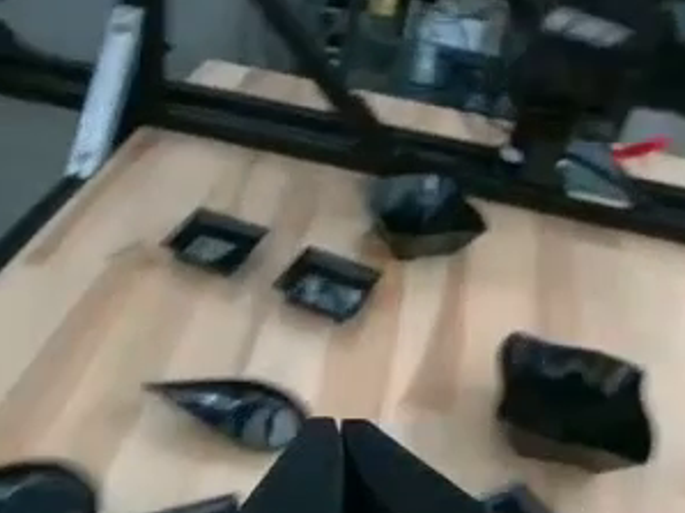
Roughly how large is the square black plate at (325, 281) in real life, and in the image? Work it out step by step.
Actual size ≈ 6.1 cm
Edges: (288, 268), (367, 299)
Apparent size = sqrt((367 - 288)^2 + (299 - 268)^2) = 85 px
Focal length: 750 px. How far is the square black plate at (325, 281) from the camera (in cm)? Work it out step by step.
Depth = focal length * actual size / apparent size = 750 * 6.1 / 85 = 53.8 cm
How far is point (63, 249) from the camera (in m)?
0.54
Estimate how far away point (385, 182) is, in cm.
60.6
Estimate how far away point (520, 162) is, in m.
0.66
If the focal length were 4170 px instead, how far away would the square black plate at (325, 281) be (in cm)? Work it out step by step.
Depth = focal length * actual size / apparent size = 4170 * 6.1 / 85 = 299.3 cm
